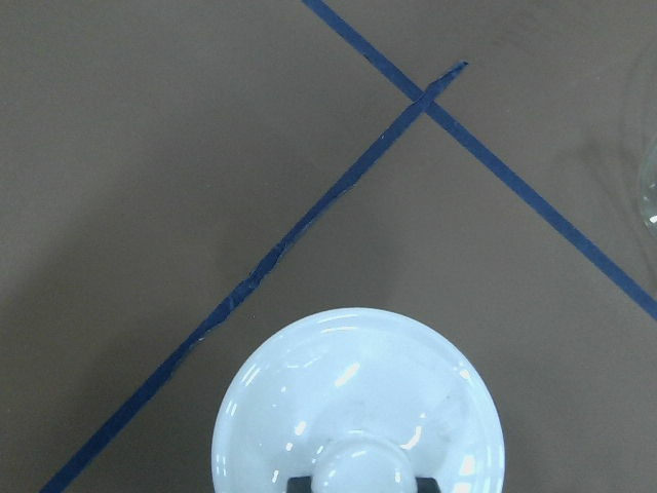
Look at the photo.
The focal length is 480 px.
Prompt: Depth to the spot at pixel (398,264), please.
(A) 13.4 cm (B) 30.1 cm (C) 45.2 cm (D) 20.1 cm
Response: B

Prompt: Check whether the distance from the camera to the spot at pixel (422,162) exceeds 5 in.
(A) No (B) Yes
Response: B

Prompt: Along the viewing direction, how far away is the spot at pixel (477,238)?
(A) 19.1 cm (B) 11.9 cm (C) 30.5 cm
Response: C

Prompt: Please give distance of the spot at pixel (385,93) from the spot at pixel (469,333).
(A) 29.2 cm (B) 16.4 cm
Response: B

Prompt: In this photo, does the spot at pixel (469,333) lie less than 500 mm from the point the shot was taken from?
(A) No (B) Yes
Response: B

